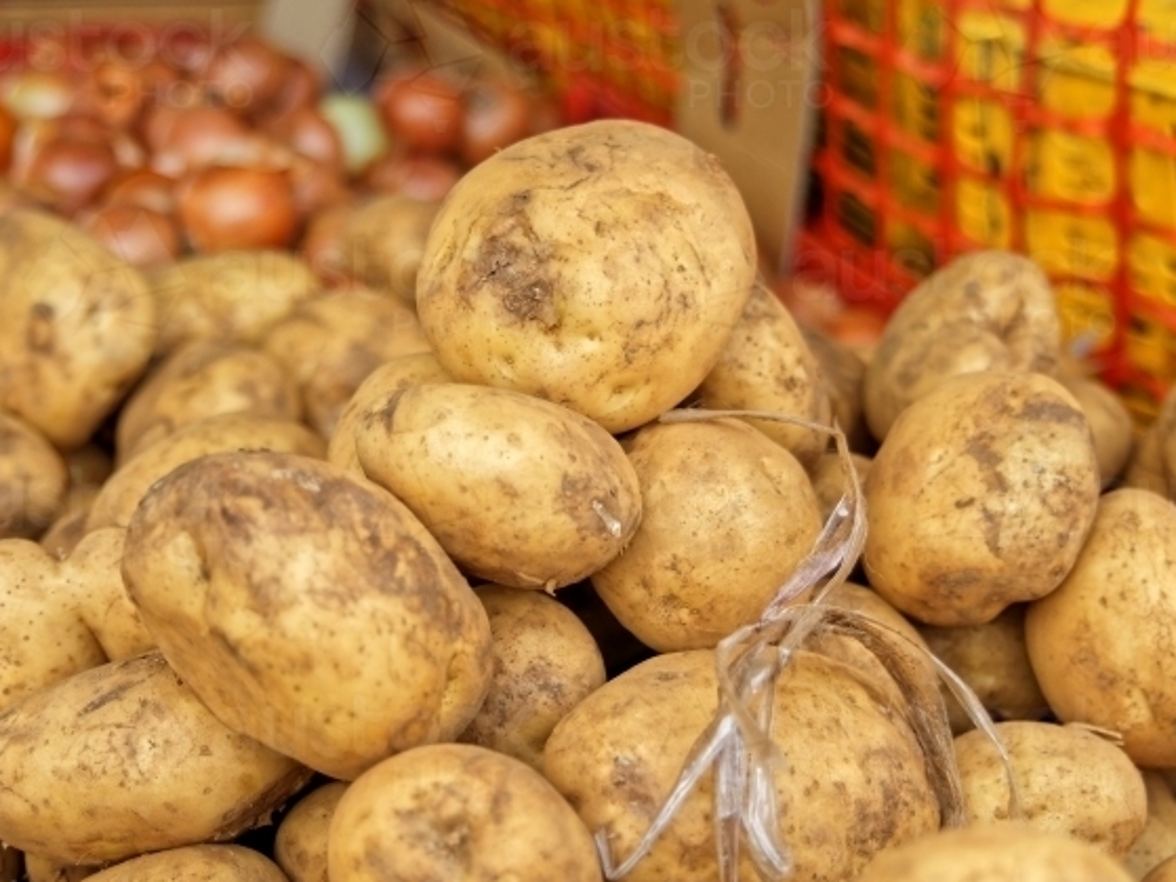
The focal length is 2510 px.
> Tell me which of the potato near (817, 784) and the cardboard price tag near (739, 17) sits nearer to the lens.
the potato
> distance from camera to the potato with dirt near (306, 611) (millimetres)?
approx. 702 mm
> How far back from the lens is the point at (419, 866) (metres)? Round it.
approx. 0.69 m
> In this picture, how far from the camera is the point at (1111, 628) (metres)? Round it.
approx. 0.79 m
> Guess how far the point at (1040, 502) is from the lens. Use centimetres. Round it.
approx. 78 cm
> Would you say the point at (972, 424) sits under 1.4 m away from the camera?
yes
